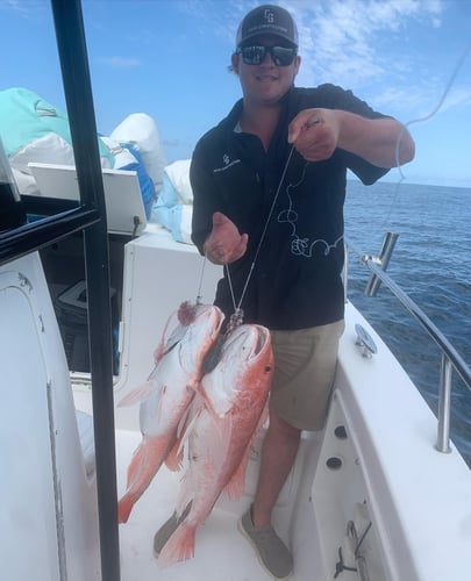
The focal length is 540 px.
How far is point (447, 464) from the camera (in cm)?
139.5
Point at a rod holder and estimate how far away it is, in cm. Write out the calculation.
Location: (382, 262)
Edges: (369, 295), (393, 232)
Apparent size = sqrt((393 - 369)^2 + (295 - 232)^2) = 67 px
Physical size: about 24.1 cm
Depth = focal length * physical size / apparent size = 540 * 24.1 / 67 = 194.2 cm
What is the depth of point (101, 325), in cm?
115.8
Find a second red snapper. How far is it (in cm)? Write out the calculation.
Location: (221, 431)
Edges: (179, 559), (258, 327)
Apparent size = sqrt((258 - 179)^2 + (559 - 327)^2) = 245 px
Physical size: about 68.0 cm
Depth = focal length * physical size / apparent size = 540 * 68.0 / 245 = 149.9 cm
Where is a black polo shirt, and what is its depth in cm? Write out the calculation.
Location: (280, 213)
Edges: (283, 329), (290, 90)
Apparent size = sqrt((290 - 283)^2 + (329 - 90)^2) = 239 px
Physical size: about 74.0 cm
Depth = focal length * physical size / apparent size = 540 * 74.0 / 239 = 167.2 cm
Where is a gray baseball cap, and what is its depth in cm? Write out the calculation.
Location: (268, 24)
Edges: (238, 27), (294, 23)
Apparent size = sqrt((294 - 238)^2 + (27 - 23)^2) = 56 px
Physical size: about 14.6 cm
Depth = focal length * physical size / apparent size = 540 * 14.6 / 56 = 140.8 cm
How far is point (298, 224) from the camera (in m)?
1.64
